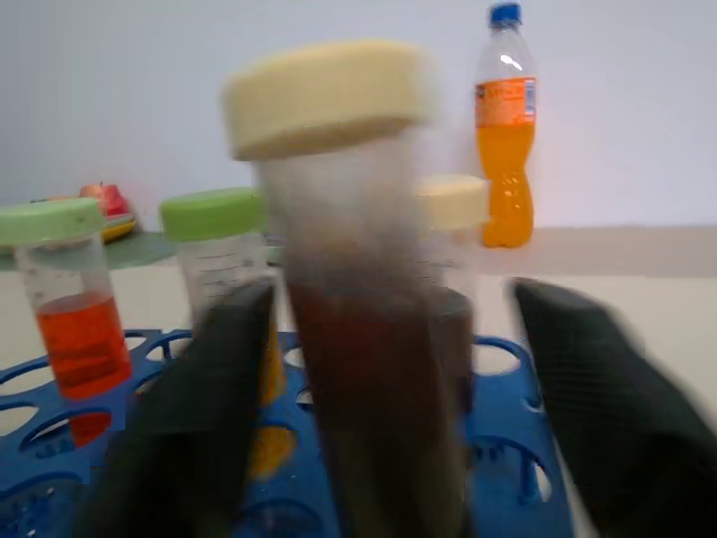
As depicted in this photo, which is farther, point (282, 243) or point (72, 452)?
point (72, 452)

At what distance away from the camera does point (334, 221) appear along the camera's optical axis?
0.216 feet

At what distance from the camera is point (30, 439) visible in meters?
0.150

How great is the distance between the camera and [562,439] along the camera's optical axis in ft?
0.246

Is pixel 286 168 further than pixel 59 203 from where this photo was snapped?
No

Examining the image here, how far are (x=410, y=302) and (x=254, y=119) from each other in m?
0.035

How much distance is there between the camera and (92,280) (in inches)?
6.45

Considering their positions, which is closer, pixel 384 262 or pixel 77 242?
pixel 384 262

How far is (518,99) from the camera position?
0.442 m

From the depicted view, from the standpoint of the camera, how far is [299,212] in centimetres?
6.7

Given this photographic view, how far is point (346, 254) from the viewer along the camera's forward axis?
6.7 cm

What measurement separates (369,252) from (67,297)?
14.3 centimetres

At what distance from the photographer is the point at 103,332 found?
170mm

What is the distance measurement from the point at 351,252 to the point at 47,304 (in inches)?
5.77

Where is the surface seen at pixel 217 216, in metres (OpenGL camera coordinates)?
(-0.041, 0.015, -0.132)

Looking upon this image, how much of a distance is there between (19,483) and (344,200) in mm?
132

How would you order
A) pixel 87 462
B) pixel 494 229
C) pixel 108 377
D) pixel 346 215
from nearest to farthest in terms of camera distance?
pixel 346 215 → pixel 87 462 → pixel 108 377 → pixel 494 229

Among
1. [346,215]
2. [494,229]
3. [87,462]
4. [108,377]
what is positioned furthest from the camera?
[494,229]

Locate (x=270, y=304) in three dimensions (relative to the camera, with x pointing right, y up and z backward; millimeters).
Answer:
(-17, -8, -91)

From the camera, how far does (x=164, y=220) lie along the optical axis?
0.450ft

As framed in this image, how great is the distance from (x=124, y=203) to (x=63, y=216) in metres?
0.653

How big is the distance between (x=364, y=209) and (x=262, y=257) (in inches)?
3.44

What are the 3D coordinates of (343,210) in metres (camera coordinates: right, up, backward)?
(-0.002, 0.008, -0.065)
